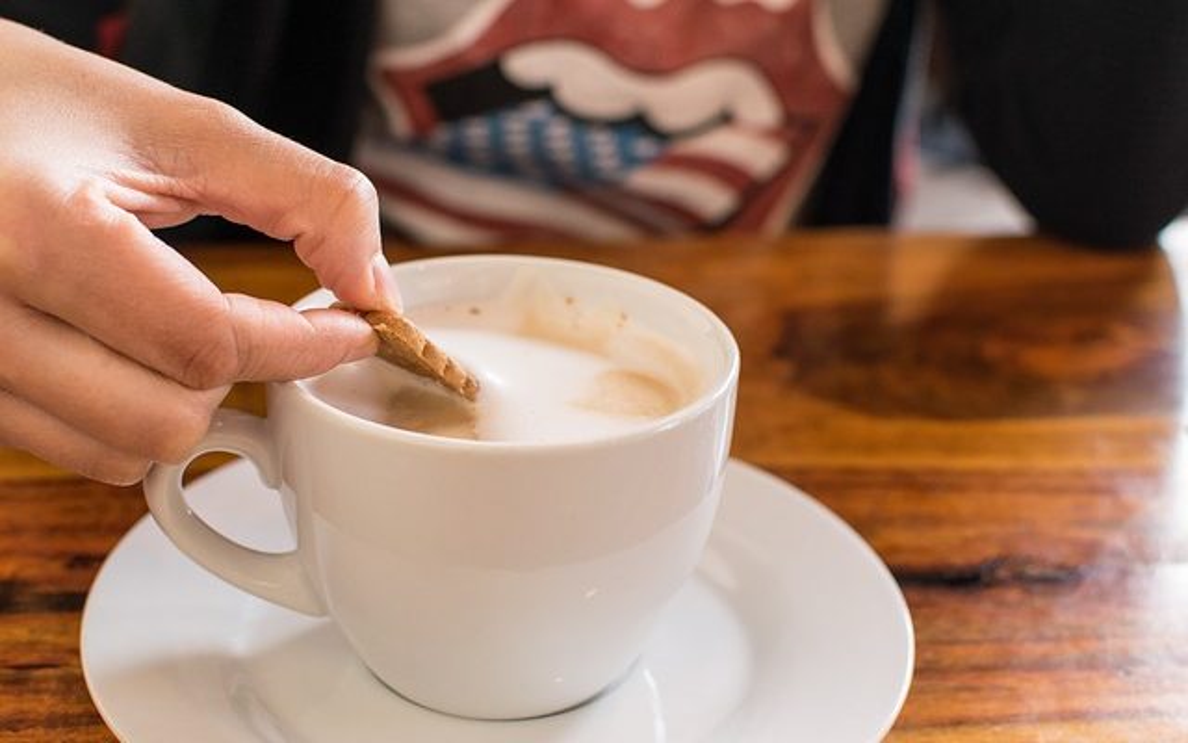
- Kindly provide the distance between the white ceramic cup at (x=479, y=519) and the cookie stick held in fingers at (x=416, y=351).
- 1.7 in
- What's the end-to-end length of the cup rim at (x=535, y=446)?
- 3.7 in
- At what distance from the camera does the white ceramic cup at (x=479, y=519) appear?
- 14.8 in
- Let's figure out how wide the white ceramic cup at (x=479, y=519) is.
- 3.6 in
